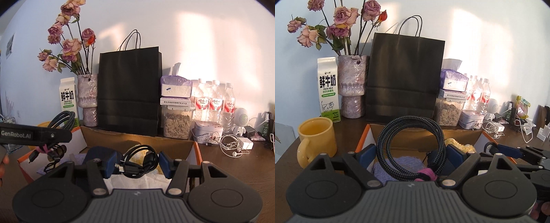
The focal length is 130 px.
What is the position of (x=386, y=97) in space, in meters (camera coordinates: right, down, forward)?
(-0.087, -0.062, 0.452)

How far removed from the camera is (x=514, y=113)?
61.6 centimetres

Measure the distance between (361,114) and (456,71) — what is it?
39.8cm

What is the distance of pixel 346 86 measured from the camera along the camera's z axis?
402 mm

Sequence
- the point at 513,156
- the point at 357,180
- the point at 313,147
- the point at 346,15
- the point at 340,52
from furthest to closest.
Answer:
the point at 340,52 → the point at 346,15 → the point at 313,147 → the point at 513,156 → the point at 357,180

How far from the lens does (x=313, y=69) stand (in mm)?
459

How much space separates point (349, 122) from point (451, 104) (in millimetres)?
394

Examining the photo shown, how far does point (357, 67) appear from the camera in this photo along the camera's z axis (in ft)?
1.288

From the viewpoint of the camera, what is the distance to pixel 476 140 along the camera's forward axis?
1.169 feet

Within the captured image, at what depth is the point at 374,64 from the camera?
1.336 ft

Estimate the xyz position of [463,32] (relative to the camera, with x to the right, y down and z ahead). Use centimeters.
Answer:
(24.2, -38.5, 48.0)

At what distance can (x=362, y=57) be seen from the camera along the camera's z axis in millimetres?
391

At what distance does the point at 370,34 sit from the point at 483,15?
1.890 feet

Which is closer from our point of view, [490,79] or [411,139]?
[411,139]

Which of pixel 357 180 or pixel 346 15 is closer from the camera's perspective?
pixel 357 180

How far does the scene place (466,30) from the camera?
0.474 meters

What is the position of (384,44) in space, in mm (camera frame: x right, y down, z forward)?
(-94, -241, 390)

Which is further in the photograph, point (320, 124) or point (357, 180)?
point (320, 124)

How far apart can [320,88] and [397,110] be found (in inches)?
11.27

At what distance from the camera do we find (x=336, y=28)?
259mm

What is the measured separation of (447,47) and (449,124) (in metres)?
0.344

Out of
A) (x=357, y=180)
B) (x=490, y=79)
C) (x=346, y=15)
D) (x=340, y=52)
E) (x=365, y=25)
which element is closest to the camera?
(x=357, y=180)

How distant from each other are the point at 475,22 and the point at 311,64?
2.743ft
